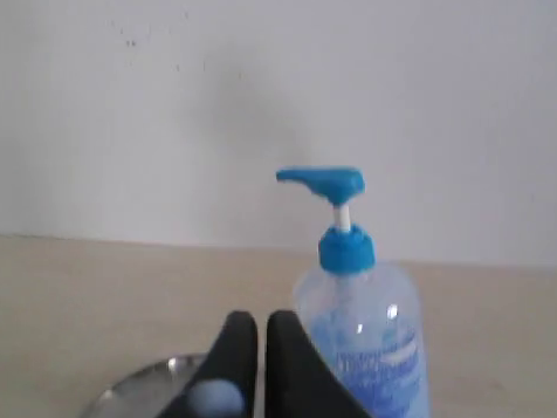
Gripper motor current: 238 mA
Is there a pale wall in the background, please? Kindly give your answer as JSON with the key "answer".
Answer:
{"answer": "yes"}
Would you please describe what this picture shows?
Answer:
A clear bottle with a blue pump top stands on a light brown surface in front of a pale wall, with a round, grey metallic dish and dark gripper fingers in the foreground.
Is the steel plate at (123,398) nearer the camera than the blue bottle at (368,328) is? Reply YES or NO.
Answer:
NO
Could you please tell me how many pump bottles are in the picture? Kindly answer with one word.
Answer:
One
please estimate depth for the spot at (217,401)
(in cm) Number only.
Answer:
8.1
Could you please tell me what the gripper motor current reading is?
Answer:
The gripper motor current reading is 238 mA.
